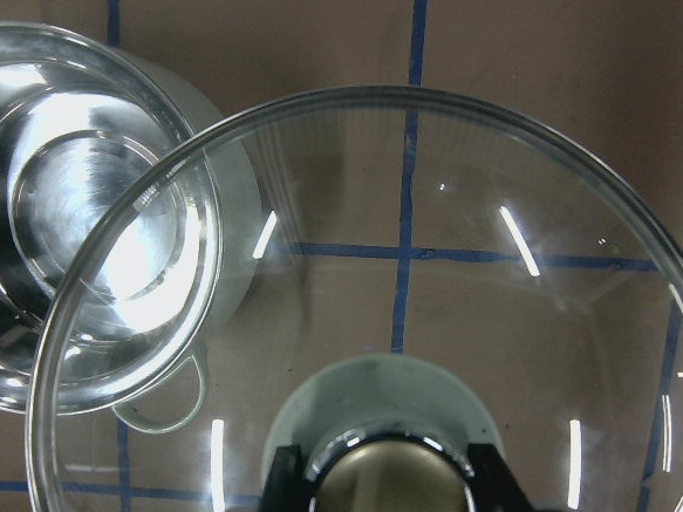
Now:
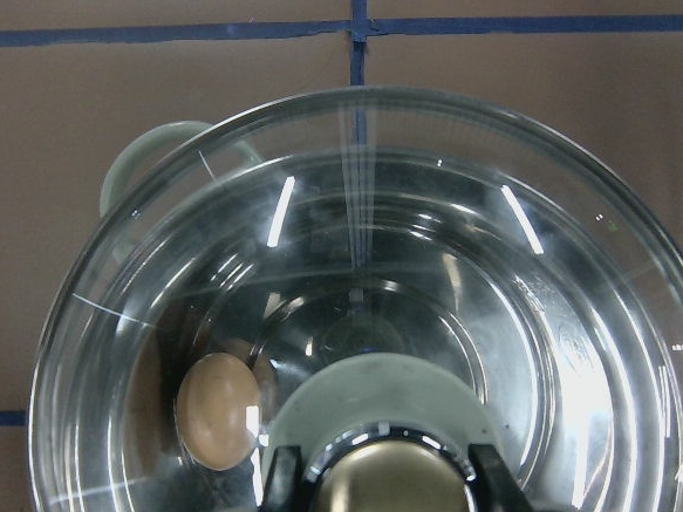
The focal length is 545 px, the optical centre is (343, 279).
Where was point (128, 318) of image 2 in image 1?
out of view
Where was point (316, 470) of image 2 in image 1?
moved
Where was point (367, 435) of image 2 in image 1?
moved
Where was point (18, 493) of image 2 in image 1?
out of view
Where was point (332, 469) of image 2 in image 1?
moved
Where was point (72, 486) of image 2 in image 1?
out of view
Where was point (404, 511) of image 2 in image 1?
moved
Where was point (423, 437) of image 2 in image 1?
moved
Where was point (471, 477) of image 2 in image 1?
moved
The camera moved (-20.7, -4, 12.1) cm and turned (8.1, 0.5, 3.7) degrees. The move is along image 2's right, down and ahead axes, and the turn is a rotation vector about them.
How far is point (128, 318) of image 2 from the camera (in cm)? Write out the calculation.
Same point in image 1: out of view, so can't triangulate
Estimated depth ≈ 21.0 cm
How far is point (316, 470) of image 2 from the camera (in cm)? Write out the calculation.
Same point in image 1: it moved, so can't triangulate
Estimated depth ≈ 14.1 cm
